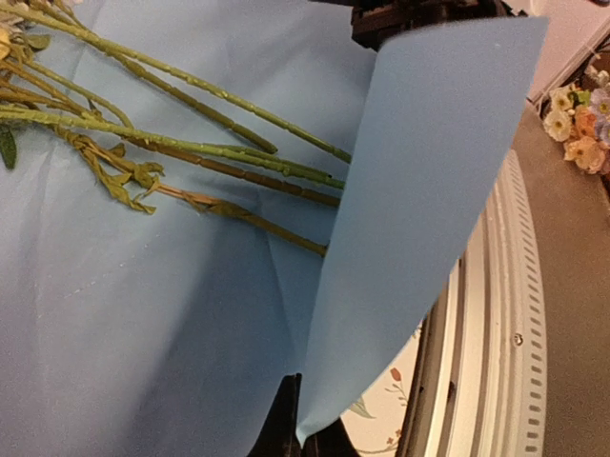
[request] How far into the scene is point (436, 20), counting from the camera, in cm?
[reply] 15.1 cm
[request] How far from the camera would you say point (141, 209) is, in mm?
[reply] 162 mm
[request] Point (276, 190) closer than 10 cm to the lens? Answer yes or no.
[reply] no
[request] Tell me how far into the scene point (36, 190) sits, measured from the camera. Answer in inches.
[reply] 5.6 in
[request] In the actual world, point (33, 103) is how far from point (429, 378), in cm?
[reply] 31.9 cm
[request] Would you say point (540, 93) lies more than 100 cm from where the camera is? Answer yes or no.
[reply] no
